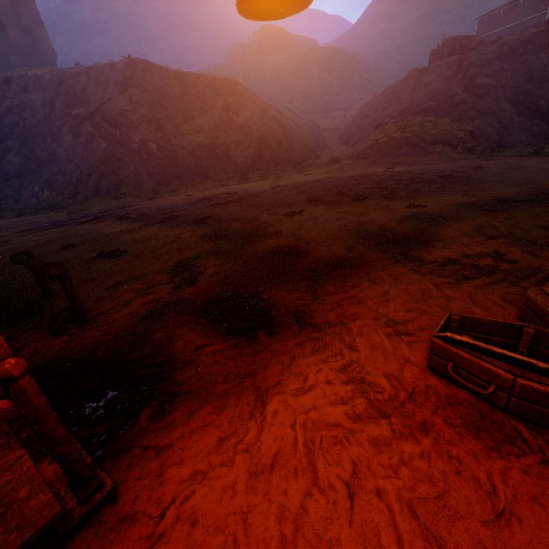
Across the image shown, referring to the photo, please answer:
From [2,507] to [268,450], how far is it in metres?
1.57

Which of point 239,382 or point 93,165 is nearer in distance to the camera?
point 239,382

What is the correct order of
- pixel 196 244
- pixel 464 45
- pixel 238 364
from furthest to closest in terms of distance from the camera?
1. pixel 464 45
2. pixel 196 244
3. pixel 238 364

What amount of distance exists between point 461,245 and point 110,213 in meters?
15.6

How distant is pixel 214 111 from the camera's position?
2659cm

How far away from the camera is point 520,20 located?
32781 mm

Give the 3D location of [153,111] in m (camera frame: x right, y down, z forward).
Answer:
(-11.59, -15.63, 26.39)

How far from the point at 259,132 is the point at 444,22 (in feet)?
208

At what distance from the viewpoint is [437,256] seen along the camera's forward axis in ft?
15.0

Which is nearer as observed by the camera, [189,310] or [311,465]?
[311,465]

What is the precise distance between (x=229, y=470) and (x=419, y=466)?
125 centimetres

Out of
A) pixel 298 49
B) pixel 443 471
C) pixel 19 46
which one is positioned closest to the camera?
pixel 443 471

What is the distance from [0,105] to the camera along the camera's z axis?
29812 millimetres

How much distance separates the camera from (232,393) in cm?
252

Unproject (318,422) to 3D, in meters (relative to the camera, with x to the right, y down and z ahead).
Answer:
(0.34, 1.15, 2.14)

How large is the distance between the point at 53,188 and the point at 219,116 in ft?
54.4

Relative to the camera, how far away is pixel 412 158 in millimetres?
19422

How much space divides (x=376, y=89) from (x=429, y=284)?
65103mm

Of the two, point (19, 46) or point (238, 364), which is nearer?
point (238, 364)

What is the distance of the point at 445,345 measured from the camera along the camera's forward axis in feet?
7.38

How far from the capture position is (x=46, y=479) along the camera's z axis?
1.87 meters

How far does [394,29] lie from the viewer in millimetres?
64562

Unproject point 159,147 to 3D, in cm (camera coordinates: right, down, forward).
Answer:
(-1026, -1133, 2441)
